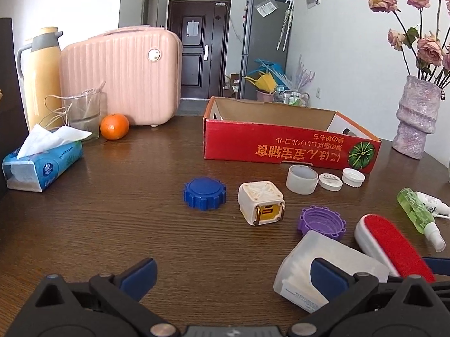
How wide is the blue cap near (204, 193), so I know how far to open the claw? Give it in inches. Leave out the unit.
2.1
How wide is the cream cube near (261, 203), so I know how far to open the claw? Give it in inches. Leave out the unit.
2.1
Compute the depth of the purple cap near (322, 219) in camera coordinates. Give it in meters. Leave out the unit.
0.259
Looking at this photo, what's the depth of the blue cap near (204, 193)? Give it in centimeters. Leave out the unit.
28.4
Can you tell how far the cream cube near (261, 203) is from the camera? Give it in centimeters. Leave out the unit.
25.2
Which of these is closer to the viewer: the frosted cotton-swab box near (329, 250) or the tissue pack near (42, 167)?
frosted cotton-swab box
